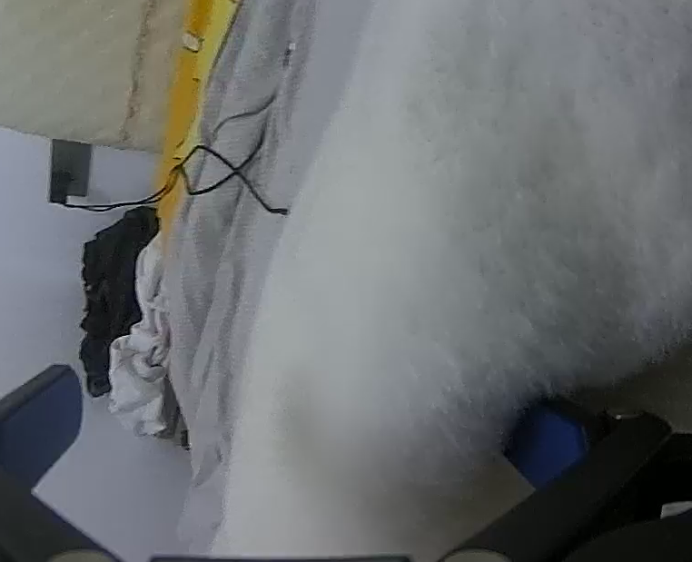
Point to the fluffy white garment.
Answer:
[589, 34]

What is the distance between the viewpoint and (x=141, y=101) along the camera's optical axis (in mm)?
1219

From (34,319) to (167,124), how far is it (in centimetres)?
68.9

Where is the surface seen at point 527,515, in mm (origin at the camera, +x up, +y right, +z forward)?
(-26, 20, 70)

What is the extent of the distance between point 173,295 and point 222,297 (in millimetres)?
175

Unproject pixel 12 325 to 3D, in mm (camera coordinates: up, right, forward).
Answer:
(-122, -810, 1497)

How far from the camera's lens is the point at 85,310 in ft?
4.782

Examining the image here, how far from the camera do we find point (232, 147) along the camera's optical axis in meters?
0.763

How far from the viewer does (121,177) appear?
145.0cm

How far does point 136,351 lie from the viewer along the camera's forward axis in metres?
1.289

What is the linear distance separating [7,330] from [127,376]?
0.457 meters

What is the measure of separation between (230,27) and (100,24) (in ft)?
1.563

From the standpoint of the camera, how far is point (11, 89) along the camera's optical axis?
46.18 inches

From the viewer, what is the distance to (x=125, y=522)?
4.202ft

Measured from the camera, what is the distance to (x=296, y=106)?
0.629 metres
